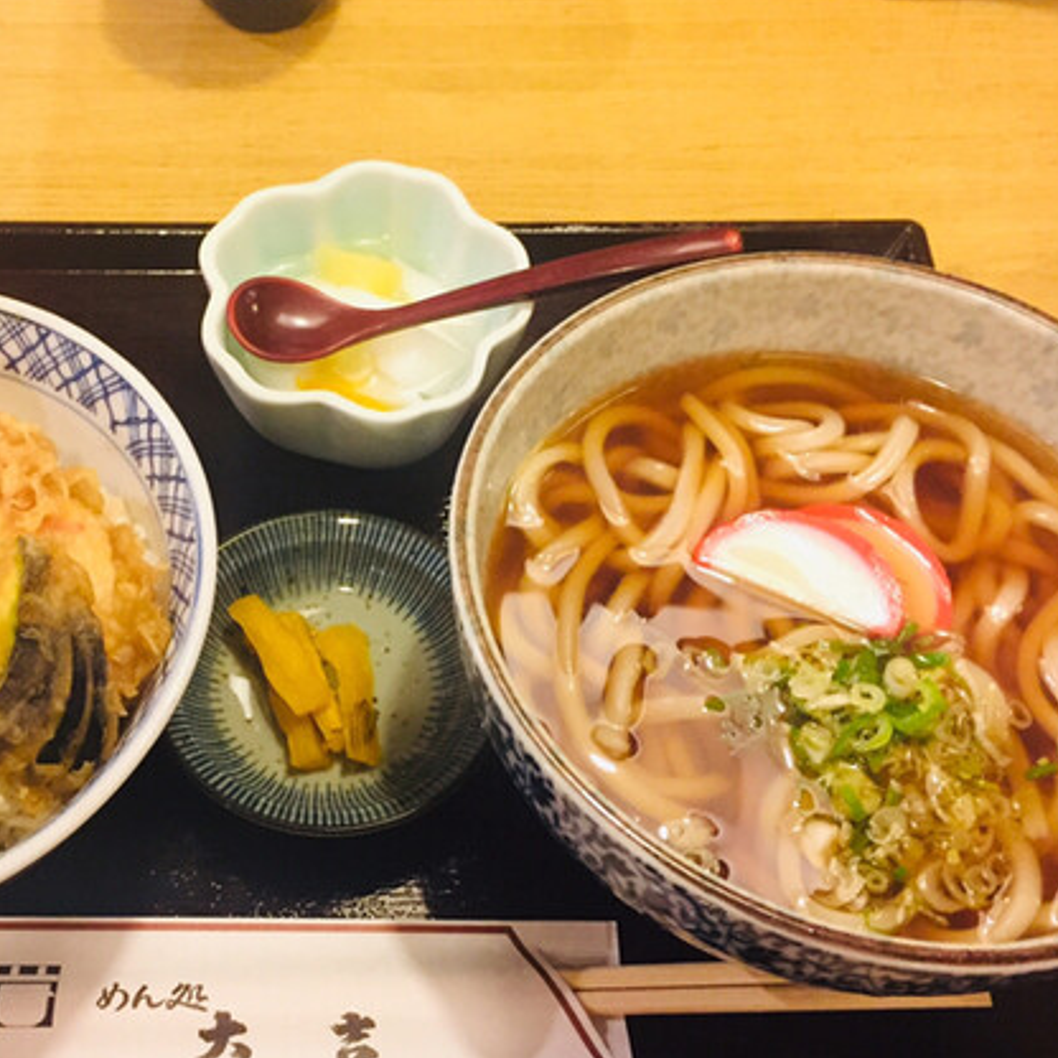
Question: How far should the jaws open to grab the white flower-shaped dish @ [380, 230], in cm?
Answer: 8.3cm

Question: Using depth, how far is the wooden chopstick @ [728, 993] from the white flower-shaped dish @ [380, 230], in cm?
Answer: 22.5cm

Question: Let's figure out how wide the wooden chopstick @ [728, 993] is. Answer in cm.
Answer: 0.9cm

